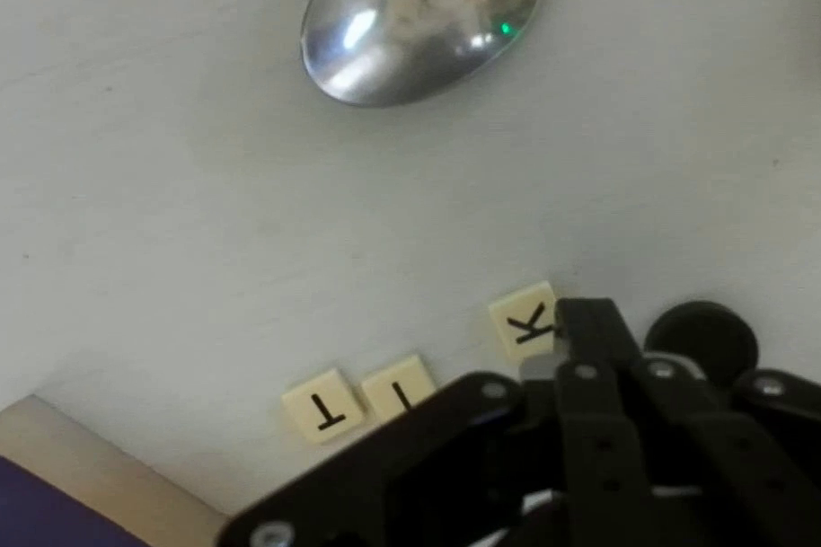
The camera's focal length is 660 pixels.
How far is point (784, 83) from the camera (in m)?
0.17
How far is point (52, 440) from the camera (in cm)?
18.3
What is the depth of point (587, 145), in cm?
17.4
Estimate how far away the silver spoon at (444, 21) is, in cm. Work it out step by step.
Physical size ≈ 5.1 cm
Edge pixels: (303, 21), (529, 21)
Apparent size = 529 - 303 = 226 px
Depth = focal length · physical size / apparent size = 660 · 5.1 / 226 = 14.9 cm
